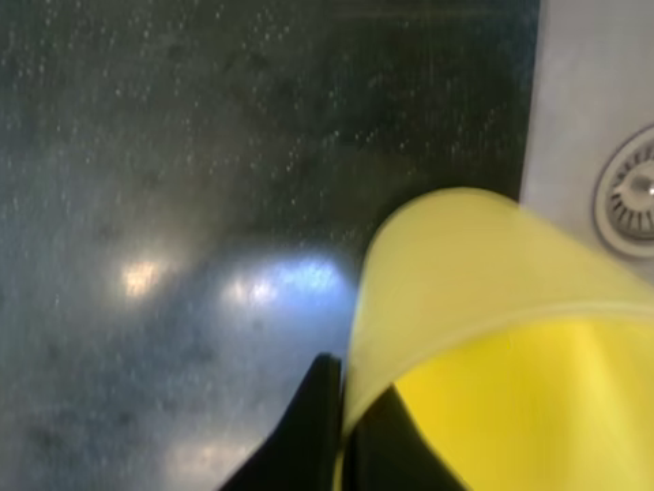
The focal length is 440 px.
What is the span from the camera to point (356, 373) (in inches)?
3.21

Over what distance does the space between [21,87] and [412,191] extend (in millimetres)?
123

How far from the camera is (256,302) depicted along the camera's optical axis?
0.153m

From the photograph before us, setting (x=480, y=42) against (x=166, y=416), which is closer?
(x=480, y=42)

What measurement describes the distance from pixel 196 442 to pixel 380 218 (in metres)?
0.109

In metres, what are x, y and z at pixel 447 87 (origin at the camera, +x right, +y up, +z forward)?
(0.038, 0.049, 0.138)

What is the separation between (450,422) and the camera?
11.8cm

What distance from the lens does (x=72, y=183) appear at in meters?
0.137

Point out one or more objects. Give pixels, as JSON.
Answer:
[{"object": "cup", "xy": [510, 326]}]

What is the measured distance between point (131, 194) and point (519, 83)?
12.8 centimetres

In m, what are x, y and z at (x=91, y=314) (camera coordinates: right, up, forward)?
(-0.080, -0.024, 0.150)

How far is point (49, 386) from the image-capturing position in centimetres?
15.5

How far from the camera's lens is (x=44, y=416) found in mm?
159

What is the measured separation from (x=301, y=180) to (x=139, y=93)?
0.055m

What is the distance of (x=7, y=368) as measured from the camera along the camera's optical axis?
152 millimetres

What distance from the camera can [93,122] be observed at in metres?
0.133
